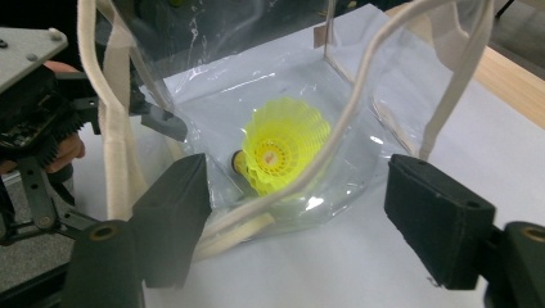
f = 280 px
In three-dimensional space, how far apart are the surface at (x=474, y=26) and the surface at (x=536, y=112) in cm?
Around 31 cm.
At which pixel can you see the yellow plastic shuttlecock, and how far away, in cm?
(x=283, y=150), 22 cm
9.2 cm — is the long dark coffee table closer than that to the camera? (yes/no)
I don't see any long dark coffee table in this image.
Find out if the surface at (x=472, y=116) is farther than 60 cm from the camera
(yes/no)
No.
